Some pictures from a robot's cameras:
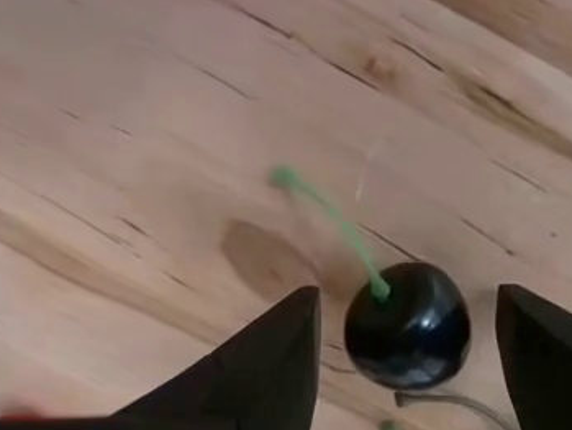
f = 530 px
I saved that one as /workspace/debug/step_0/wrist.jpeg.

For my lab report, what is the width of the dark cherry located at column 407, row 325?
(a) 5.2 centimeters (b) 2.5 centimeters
(b)

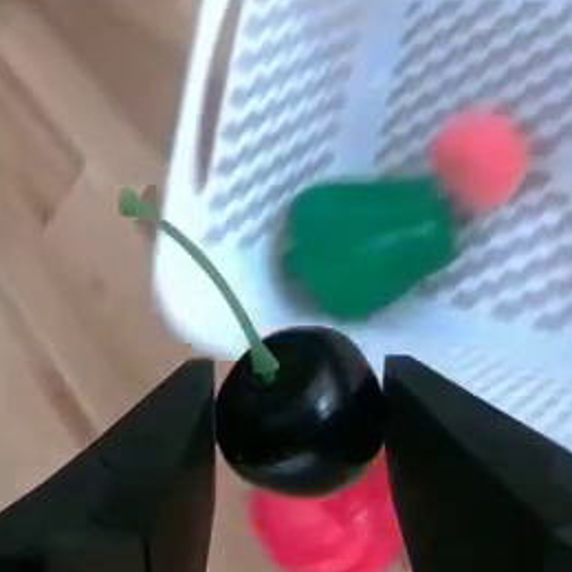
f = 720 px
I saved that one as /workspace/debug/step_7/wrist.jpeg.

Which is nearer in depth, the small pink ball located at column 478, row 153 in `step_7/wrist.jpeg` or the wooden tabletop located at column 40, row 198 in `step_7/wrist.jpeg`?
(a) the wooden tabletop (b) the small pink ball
(b)

